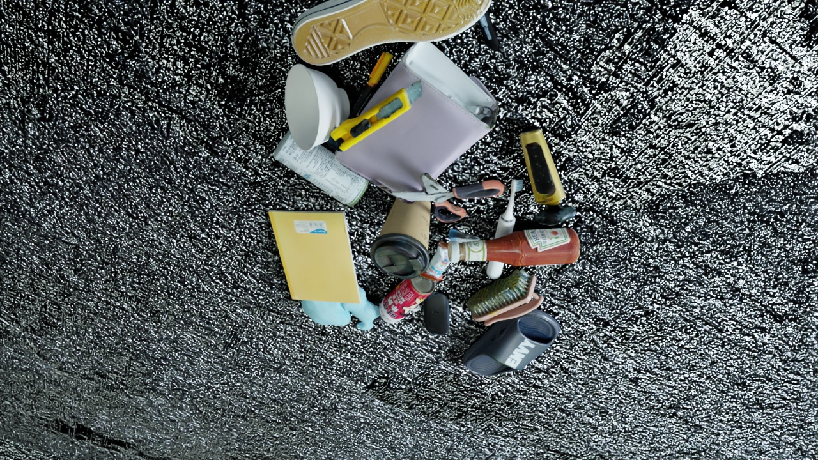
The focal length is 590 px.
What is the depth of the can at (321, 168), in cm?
92.0
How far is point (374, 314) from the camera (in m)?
1.206
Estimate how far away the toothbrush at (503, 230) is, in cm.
96.7
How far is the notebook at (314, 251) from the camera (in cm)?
109.1
